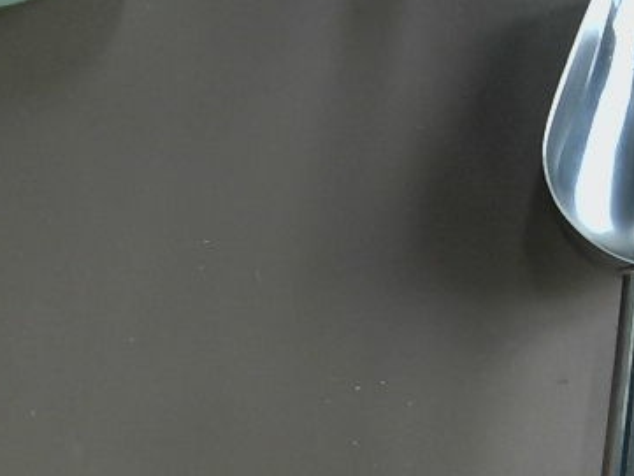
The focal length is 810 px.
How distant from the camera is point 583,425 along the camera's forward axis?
34.1 cm

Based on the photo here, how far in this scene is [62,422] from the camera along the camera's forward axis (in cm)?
36.9

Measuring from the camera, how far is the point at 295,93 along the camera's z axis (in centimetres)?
38.5

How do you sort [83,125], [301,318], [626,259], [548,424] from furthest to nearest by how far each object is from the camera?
[83,125]
[301,318]
[548,424]
[626,259]

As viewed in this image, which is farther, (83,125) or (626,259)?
(83,125)

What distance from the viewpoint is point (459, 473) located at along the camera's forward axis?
34.4cm

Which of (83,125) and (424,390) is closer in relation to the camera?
(424,390)

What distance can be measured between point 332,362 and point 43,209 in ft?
0.494

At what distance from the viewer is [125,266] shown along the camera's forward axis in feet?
1.244

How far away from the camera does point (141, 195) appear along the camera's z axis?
0.384 metres

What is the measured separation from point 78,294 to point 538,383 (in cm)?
21.0

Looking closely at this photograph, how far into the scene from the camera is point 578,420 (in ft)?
1.121

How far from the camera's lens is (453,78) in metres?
0.377

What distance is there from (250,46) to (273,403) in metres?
0.166

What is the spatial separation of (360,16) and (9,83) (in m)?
0.167

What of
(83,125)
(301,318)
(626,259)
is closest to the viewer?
(626,259)

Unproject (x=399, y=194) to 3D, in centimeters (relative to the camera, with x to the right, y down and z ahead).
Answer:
(3.8, -2.0, 37.0)

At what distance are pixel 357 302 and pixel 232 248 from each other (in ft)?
0.203

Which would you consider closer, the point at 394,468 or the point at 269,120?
the point at 394,468

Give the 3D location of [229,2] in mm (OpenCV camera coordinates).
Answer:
(-40, -110, 397)

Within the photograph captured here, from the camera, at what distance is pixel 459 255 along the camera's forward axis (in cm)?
36.2

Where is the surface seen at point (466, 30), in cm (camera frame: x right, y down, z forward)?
(7.0, -9.7, 38.1)
